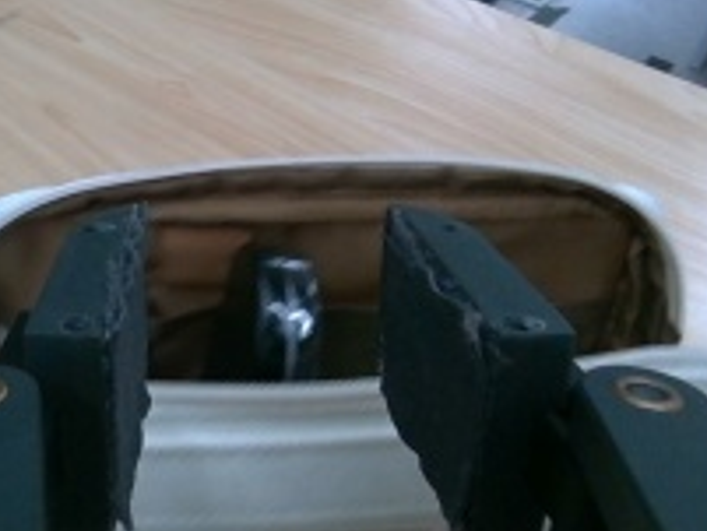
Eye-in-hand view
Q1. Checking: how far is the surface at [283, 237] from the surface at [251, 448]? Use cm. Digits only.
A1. 7.6

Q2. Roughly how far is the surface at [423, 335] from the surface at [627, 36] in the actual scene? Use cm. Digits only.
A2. 173.5

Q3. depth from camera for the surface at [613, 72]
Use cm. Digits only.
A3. 44.5

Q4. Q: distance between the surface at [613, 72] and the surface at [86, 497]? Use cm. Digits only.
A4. 42.6

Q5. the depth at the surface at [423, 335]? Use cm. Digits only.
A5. 9.3

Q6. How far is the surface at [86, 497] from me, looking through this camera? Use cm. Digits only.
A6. 7.5

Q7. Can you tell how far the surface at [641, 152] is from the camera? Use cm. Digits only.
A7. 40.1

